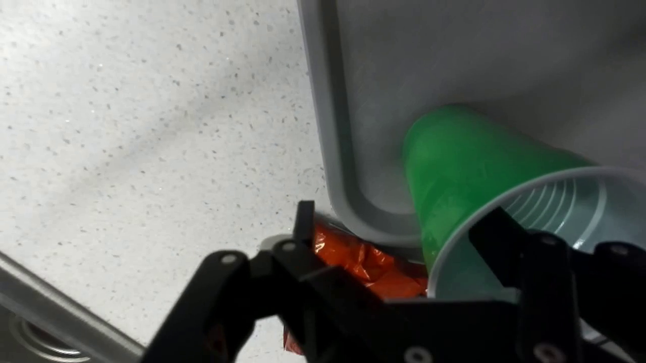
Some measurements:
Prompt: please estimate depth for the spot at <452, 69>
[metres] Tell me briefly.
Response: 0.217 m from the camera.

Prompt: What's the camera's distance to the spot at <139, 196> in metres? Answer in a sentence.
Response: The camera is 0.248 m from the spot at <139, 196>.

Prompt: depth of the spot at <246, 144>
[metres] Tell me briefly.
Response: Around 0.235 m.

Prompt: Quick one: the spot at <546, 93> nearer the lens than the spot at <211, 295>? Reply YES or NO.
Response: NO

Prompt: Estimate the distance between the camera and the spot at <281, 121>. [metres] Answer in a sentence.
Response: The camera is 0.229 m from the spot at <281, 121>.

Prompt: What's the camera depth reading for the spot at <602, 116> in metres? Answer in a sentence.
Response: It's roughly 0.237 m from the lens.

